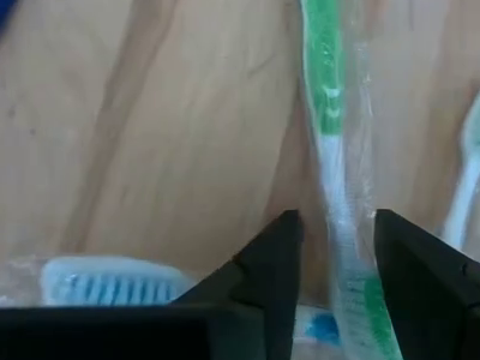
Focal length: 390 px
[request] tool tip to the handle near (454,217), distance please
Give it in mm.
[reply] 45mm
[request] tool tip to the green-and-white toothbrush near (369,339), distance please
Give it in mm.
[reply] 35mm
